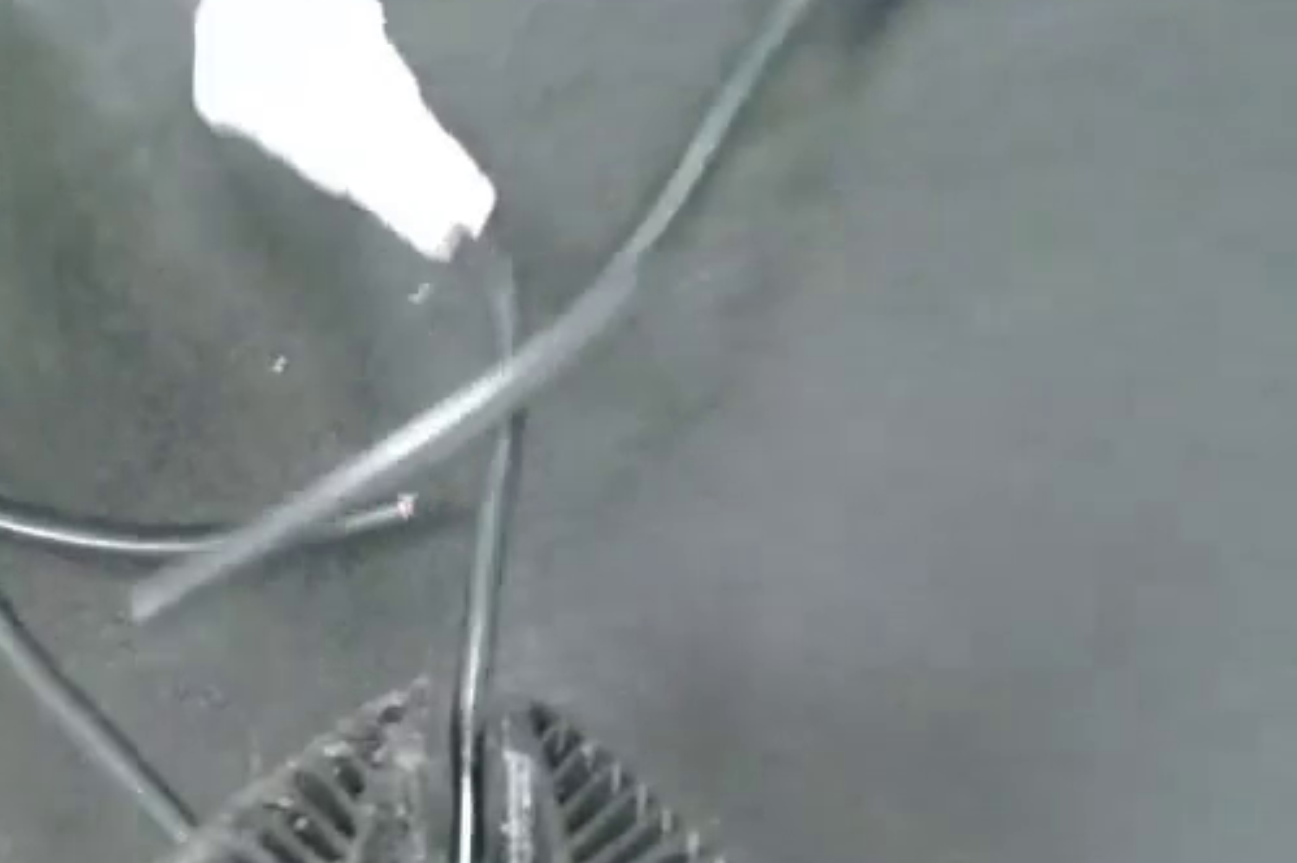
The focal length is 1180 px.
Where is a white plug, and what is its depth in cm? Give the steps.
Location: (302, 71)
Edge pixels: (303, 175), (386, 37)
Span in the image = √((386 − 303)² + (175 − 37)²) = 161 px
Actual span ≈ 2.2 cm
Distance from the camera = focal length × actual span / span in the image = 1180 × 2.2 / 161 = 16.1 cm
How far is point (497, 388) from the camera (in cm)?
18.2
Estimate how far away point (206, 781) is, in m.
0.193
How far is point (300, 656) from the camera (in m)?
0.189
